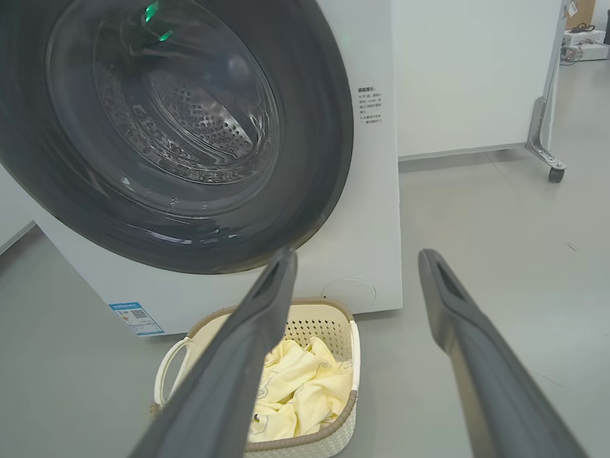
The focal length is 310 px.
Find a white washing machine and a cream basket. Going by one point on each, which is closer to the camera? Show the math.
White washing machine: pixel (183, 118), depth ≈ 42.3 cm
Cream basket: pixel (318, 319), depth ≈ 54.0 cm
Comparison: 42.3 < 54.0
Closer to the camera: white washing machine
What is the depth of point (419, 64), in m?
0.93
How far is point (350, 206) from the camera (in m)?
0.47
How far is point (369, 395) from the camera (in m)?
0.53
